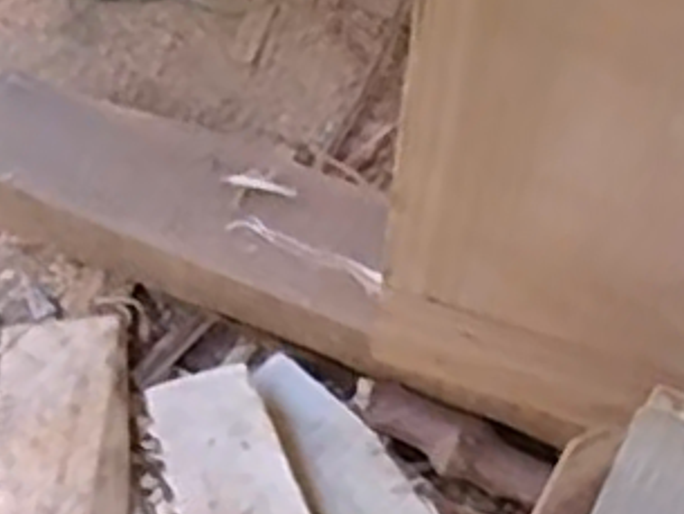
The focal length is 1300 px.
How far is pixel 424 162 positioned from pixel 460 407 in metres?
0.233

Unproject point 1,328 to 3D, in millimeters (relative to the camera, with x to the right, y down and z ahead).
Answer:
(-259, 55, 986)

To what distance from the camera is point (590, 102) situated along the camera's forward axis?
66.2 cm

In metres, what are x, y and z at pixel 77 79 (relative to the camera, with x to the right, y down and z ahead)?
(-0.235, -0.156, 1.174)

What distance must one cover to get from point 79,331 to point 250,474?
6.89 inches

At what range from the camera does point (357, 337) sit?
3.077ft

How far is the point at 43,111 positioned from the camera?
1.018m

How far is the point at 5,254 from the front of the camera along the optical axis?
1053mm

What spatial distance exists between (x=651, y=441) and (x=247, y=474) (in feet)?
1.391

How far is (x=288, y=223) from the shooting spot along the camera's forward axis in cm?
96.6

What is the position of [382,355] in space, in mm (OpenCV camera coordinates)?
(28, 70, 909)

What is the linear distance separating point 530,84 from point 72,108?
460 mm

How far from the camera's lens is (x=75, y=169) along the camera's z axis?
0.987m

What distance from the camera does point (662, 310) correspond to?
78.3 centimetres

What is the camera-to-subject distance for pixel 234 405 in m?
0.913

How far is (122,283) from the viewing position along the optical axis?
0.986m
